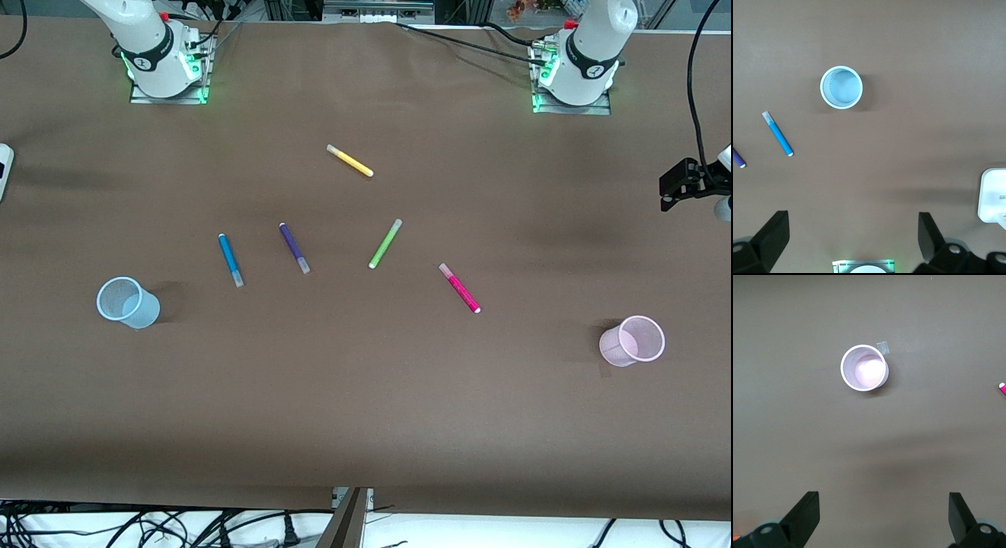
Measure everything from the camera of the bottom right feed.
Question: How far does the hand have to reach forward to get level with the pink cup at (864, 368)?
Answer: Roughly 37.2 cm.

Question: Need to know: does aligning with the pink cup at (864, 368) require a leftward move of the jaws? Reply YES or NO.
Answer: YES

